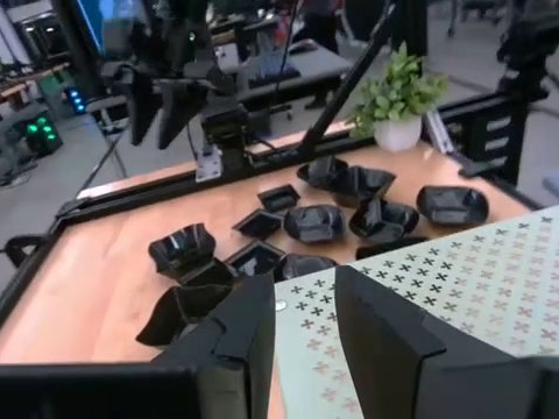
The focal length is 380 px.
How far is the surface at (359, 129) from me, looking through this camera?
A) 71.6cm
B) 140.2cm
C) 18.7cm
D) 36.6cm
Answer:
A)
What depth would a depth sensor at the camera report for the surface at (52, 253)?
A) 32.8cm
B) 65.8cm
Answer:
B)
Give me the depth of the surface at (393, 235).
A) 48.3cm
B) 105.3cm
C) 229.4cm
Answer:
A)
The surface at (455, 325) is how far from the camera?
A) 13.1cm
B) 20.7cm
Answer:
B)
